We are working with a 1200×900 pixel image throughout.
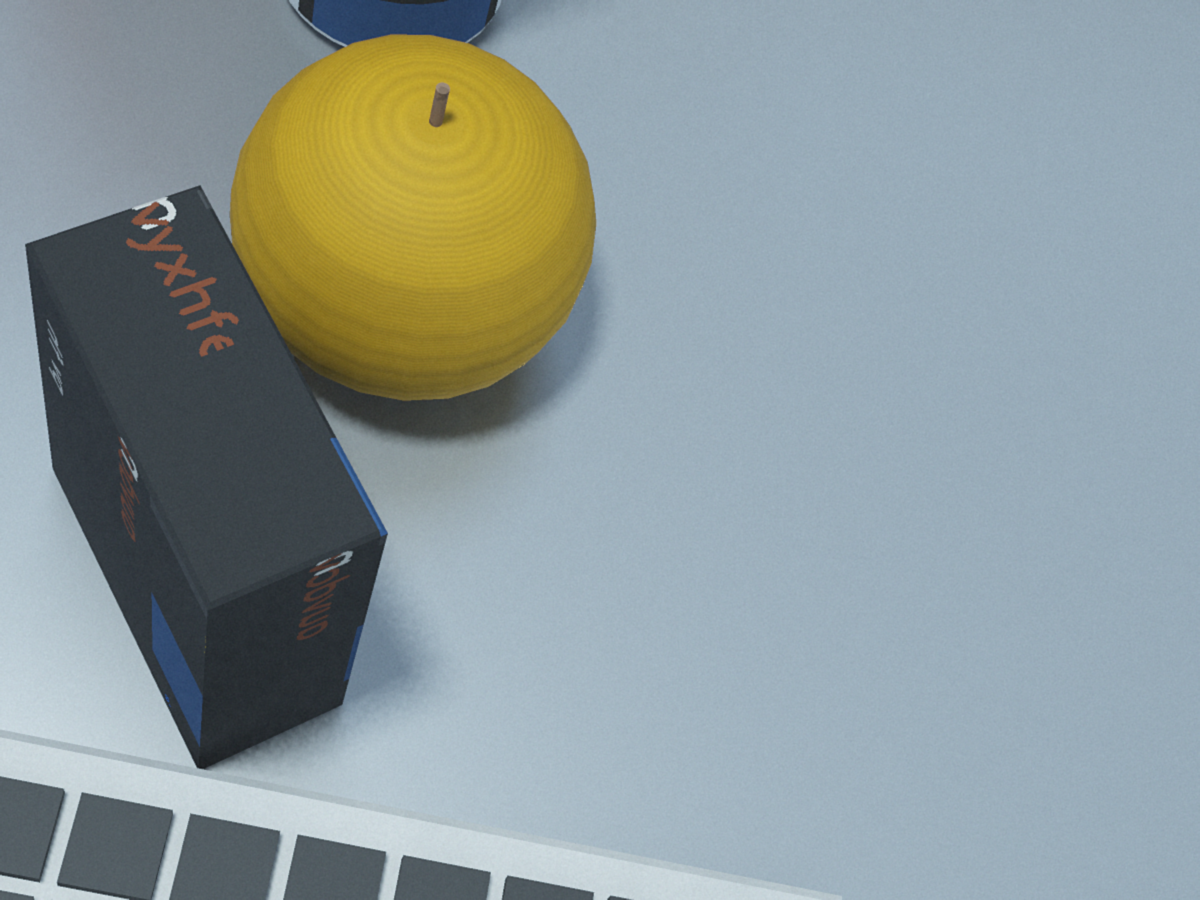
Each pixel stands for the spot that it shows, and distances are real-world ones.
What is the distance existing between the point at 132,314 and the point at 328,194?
5.8 centimetres

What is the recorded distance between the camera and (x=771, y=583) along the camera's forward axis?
39.2 centimetres

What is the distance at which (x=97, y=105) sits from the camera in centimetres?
40.9

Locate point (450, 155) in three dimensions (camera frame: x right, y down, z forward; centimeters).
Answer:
(-2.7, -5.3, 34.3)

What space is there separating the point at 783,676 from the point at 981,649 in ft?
0.146

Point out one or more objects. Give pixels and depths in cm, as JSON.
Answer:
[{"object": "box", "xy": [202, 472], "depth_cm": 28.5}]

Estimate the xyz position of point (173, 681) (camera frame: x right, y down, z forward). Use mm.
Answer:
(-76, 41, 334)

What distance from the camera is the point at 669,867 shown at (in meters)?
0.348

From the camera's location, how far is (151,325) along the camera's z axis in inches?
11.57

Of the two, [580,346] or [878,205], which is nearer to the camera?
[580,346]

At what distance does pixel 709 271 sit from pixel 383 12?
0.091 m

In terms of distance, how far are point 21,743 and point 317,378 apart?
3.89 inches

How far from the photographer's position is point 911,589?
15.68 inches

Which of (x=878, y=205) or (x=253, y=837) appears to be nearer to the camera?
(x=253, y=837)

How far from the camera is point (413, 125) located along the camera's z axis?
1.126 feet

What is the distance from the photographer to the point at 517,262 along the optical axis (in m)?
0.348

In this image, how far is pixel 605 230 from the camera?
0.422 meters

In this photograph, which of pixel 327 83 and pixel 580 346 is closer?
pixel 327 83
